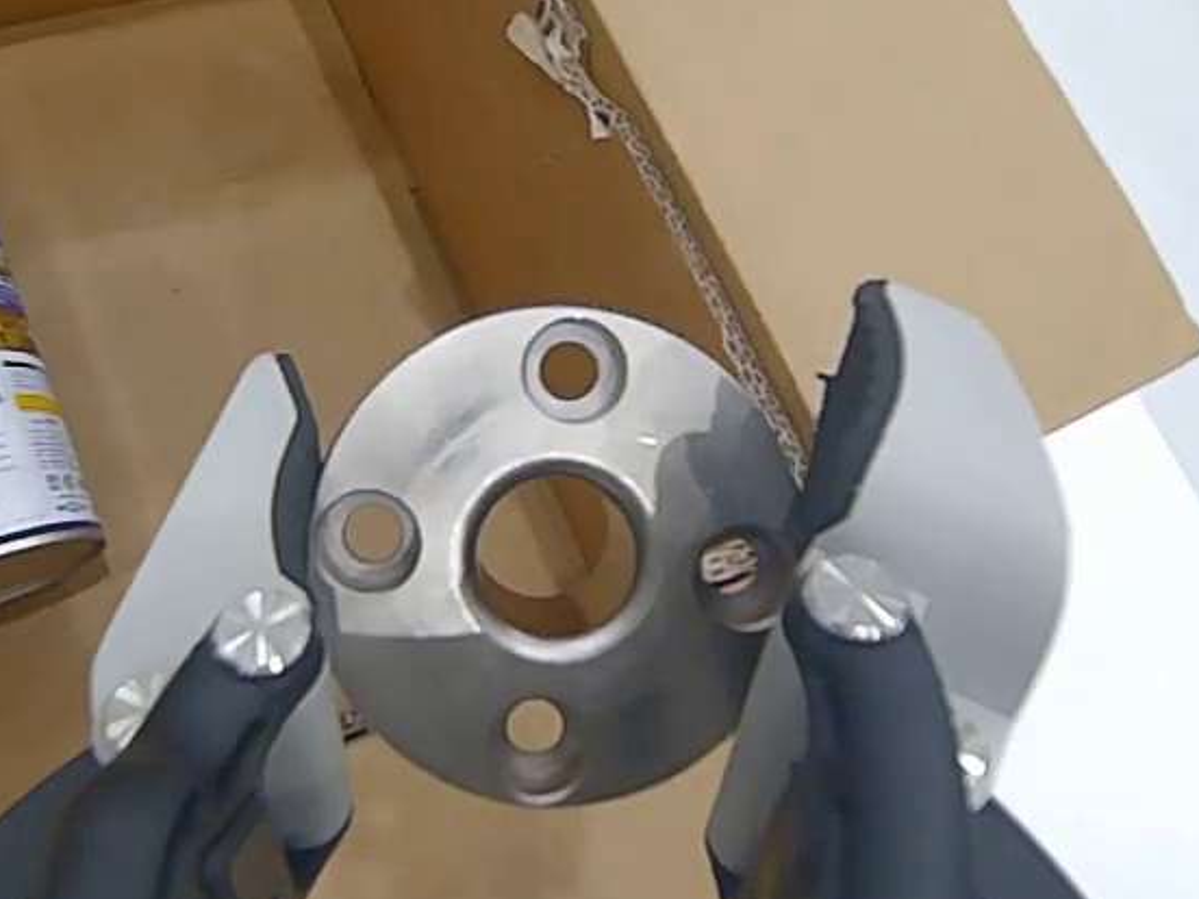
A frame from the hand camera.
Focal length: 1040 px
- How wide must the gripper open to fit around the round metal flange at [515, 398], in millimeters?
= 50
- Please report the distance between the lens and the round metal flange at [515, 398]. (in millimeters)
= 121
